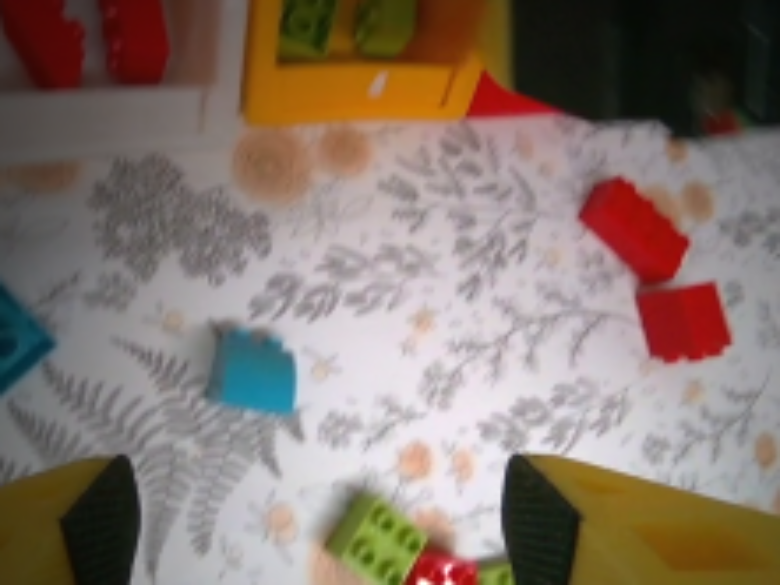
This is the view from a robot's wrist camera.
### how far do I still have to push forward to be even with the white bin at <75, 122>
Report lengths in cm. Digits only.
17.8

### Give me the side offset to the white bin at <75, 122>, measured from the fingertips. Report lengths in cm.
left by 9.5

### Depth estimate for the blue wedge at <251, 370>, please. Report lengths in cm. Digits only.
26.4

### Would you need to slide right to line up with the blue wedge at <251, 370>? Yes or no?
No

